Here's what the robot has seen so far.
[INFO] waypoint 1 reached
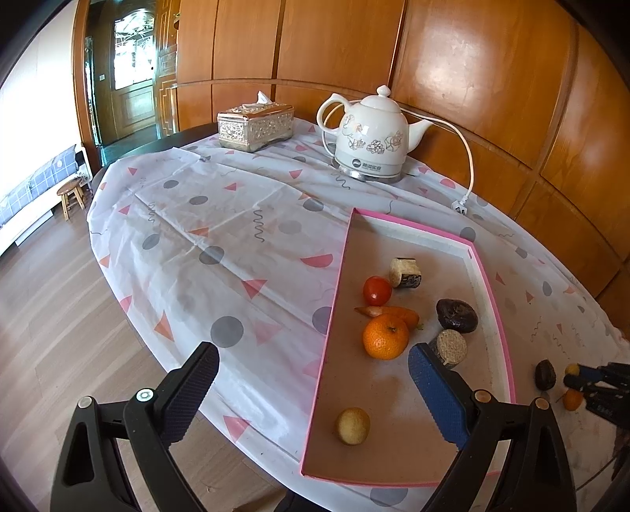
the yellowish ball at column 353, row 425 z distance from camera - 14.0 cm
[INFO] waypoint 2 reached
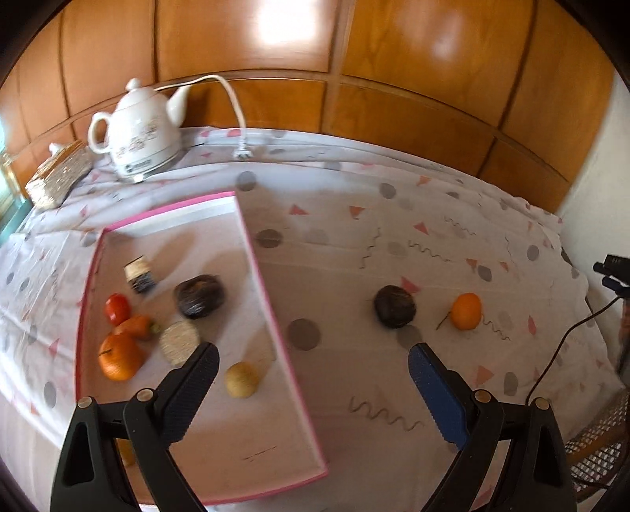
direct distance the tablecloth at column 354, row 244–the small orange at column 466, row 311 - 15.2 cm
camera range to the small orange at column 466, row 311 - 21.4 cm
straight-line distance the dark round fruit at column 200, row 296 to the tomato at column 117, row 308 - 9.2 cm
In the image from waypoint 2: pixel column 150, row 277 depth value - 19.4 cm
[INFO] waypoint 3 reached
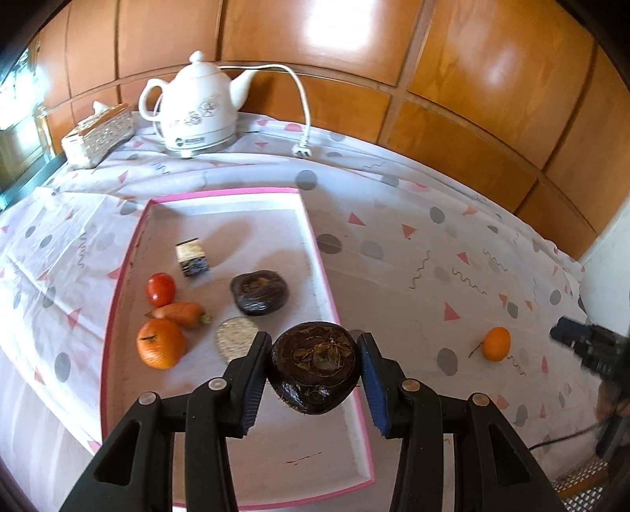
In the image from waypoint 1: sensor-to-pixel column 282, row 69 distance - 54.2 cm
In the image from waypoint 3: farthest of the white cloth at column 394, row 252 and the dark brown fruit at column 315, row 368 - the white cloth
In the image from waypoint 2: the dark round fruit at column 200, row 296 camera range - 18.2 cm
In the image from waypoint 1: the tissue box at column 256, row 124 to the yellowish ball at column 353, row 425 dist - 57.0 cm
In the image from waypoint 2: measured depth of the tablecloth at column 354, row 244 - 29.0 cm
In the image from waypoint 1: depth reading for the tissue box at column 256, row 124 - 46.4 cm
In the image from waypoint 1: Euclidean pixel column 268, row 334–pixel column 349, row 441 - 11.4 cm
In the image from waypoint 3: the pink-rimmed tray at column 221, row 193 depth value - 26.1 cm
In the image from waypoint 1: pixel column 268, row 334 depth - 20.8 cm
